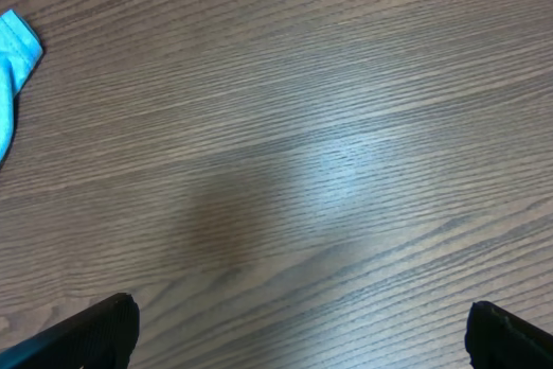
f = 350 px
To be level with the cloth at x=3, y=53, the gripper must still advance 19.9 centimeters.
To face the cloth head-on, the hand should translate 22.2 centimeters left and 5.3 centimeters up.
